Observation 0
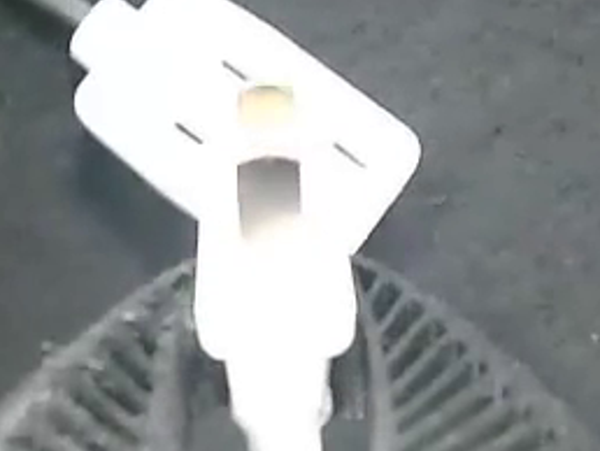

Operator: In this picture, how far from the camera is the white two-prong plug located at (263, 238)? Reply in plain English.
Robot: 0.108 metres.
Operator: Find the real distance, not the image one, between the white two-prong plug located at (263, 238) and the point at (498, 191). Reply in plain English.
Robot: Roughly 0.086 metres in a straight line.
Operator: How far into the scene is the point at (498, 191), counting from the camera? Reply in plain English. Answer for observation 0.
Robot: Maybe 0.185 metres.
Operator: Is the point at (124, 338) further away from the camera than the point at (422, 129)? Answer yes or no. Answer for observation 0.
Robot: No
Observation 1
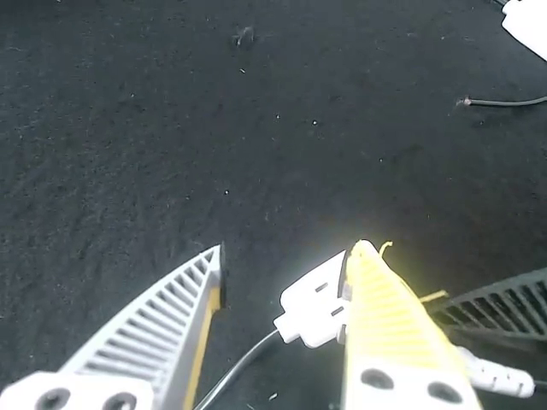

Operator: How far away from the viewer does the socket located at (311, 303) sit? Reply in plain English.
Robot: Somewhere near 0.175 metres.
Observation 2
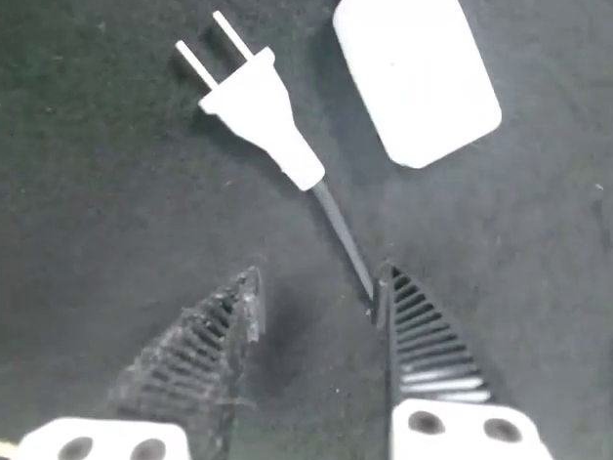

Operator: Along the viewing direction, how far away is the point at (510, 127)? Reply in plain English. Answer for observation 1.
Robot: Estimated at 0.251 metres.
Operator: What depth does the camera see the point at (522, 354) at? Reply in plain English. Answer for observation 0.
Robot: Looks like 0.183 metres.
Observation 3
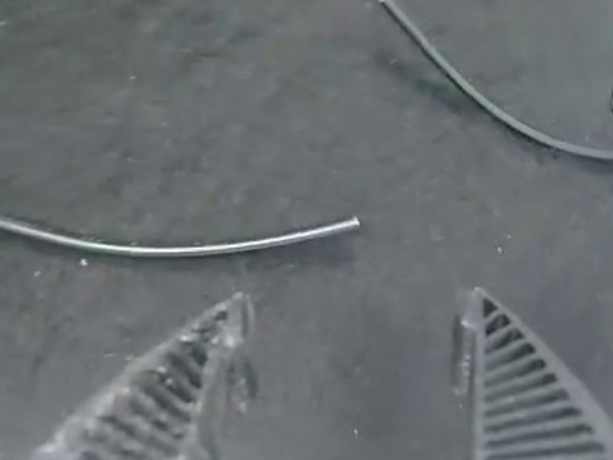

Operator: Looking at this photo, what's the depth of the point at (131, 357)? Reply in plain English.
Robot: 0.183 metres, roughly.
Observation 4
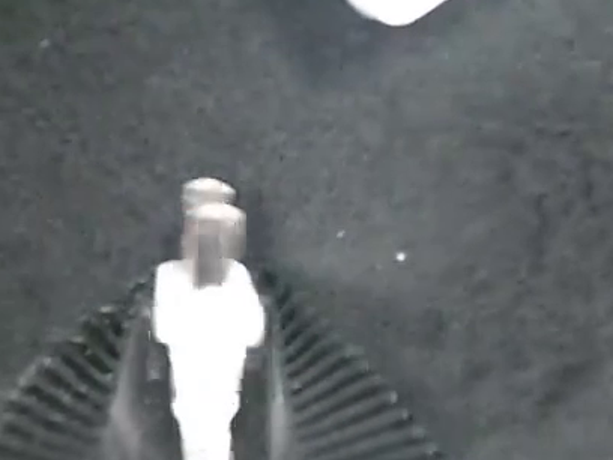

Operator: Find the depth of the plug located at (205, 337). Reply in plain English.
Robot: Its depth is about 0.110 metres.
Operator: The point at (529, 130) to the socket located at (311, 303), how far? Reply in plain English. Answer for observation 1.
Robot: Approximately 0.190 metres.
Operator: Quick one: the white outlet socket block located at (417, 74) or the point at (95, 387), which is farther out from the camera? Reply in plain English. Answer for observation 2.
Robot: I think the point at (95, 387).
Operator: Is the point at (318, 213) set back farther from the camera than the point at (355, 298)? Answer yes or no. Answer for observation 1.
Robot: Yes
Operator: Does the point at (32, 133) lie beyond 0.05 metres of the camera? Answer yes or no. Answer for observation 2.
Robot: Yes
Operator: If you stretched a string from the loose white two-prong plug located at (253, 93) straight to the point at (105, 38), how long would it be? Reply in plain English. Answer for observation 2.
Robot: approx 0.043 metres
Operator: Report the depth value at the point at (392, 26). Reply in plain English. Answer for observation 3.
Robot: Roughly 0.214 metres from the viewpoint.
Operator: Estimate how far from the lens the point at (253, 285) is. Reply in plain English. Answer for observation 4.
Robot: Depth: 0.115 metres.
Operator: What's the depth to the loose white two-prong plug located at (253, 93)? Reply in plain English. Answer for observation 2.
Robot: The camera is 0.122 metres from the loose white two-prong plug located at (253, 93).
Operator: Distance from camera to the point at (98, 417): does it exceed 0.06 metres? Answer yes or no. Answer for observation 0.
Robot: Yes
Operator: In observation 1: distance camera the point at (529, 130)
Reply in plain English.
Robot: Its depth is about 0.250 metres.
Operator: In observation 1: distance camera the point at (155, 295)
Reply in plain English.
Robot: Estimated at 0.102 metres.
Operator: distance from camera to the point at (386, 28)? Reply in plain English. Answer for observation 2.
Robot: Somewhere near 0.115 metres.
